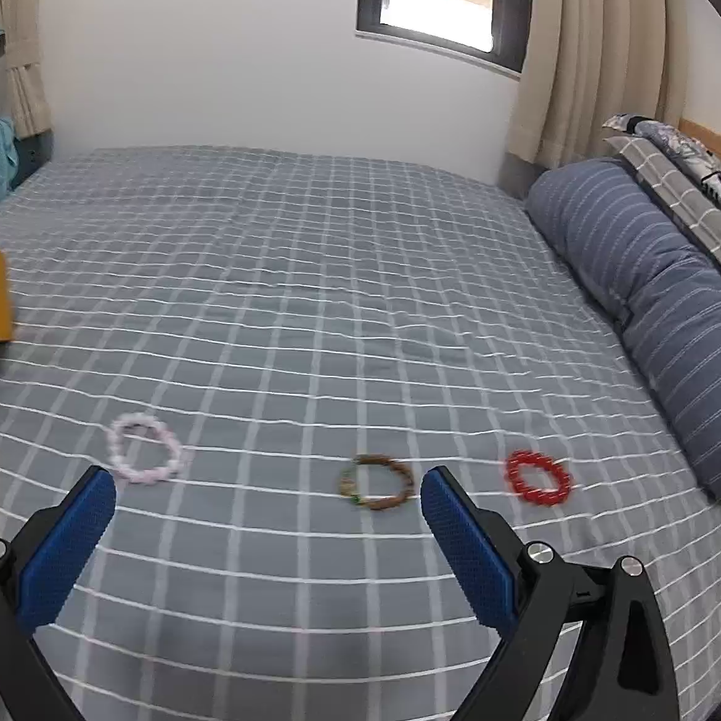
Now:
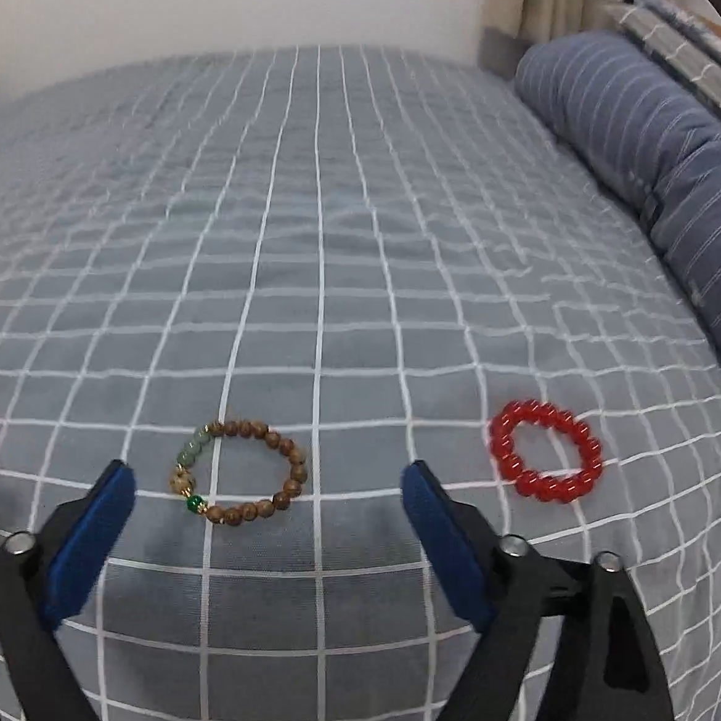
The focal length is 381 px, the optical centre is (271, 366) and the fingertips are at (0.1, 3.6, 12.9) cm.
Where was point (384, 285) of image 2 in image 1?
[440, 380]
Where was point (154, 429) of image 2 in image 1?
[322, 457]
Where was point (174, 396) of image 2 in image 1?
[328, 439]
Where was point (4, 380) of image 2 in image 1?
[180, 416]
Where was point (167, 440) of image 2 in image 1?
[331, 464]
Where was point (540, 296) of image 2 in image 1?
[534, 389]
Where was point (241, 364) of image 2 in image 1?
[368, 424]
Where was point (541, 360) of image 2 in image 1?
[534, 429]
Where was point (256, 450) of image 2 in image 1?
[384, 471]
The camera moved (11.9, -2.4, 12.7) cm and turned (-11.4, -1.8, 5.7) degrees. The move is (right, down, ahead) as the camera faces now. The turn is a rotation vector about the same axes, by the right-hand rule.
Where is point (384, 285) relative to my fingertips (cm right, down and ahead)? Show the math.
In image 1: (440, 380)
Lens distortion: too large to triangulate
Depth ≈ 26.1 cm
Right of the camera ≈ 8.1 cm
Down from the camera ≈ -5.8 cm
Offset = (right, down, depth) − fingertips = (8.1, -5.8, 26.1) − (0.1, 3.6, 12.9) = (8.0, -9.4, 13.2) cm
Would the fingertips close on that exact spot? no
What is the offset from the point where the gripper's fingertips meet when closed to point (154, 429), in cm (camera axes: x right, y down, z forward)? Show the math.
In image 1: (322, 457)
Lens distortion: small
Without the rotation = (322, 457) rotated by (11.4, 1.8, -5.7) degrees = (338, 374)
Shift in x = 338 − 154 = 184 px
Pixels from centre = 338 − 271 = 67 px
Depth = (focal length × move right − pixels from centre × move ahead) ÷ shift = (381 × 11.9 − 67 × 12.7) ÷ 184 = (4533.9 − 850.9) ÷ 184 = 3683 ÷ 184 = 20.0 cm
Right of the camera ≈ -6.5 cm
Down from the camera ≈ 3.4 cm
Offset = (right, down, depth) − fingertips = (-6.5, 3.4, 20.0) − (0.1, 3.6, 12.9) = (-6.6, -0.2, 7.1) cm
Would the fingertips close on that exact spot? no
